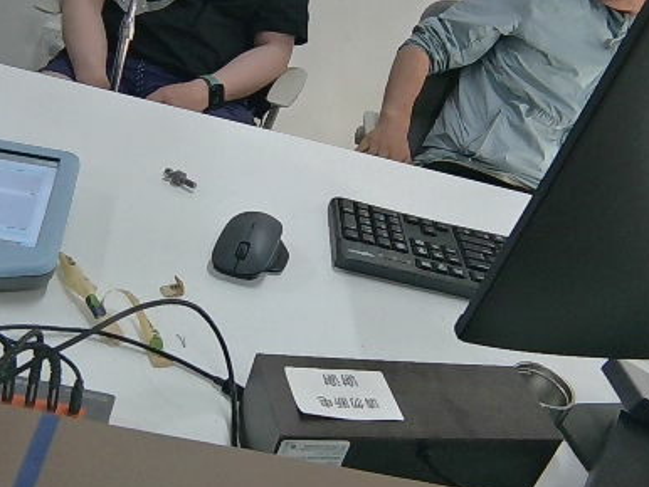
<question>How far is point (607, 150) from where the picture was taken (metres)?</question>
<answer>Around 0.454 m</answer>
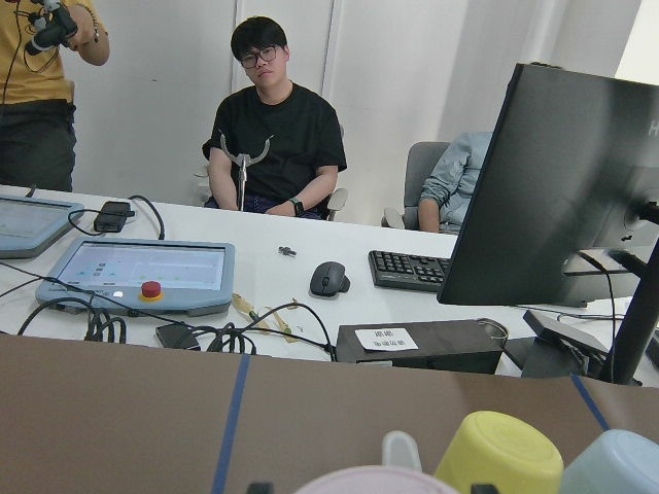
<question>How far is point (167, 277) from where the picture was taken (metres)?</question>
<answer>Around 0.817 m</answer>
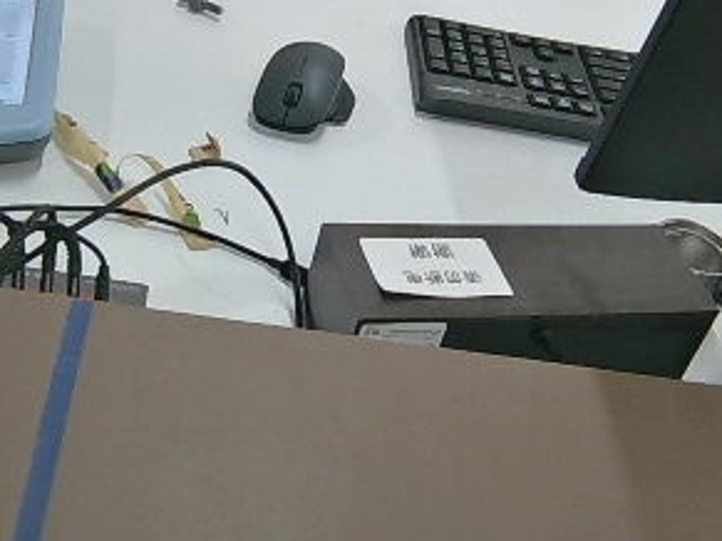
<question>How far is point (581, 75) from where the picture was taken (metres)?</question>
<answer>Around 0.974 m</answer>
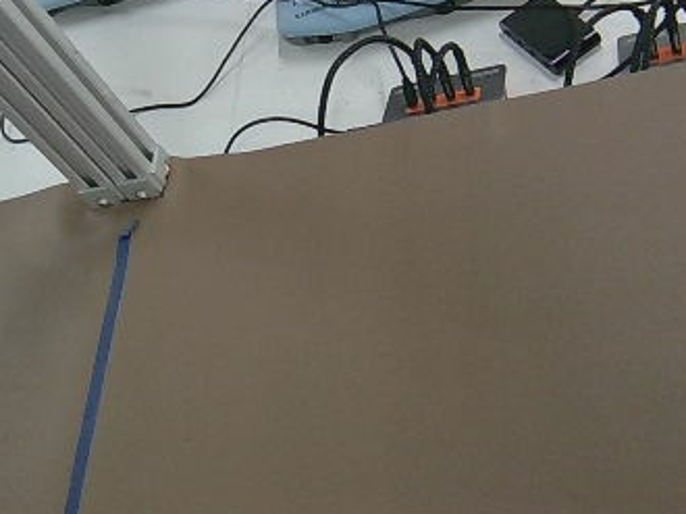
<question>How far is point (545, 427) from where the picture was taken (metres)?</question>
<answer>Around 0.498 m</answer>
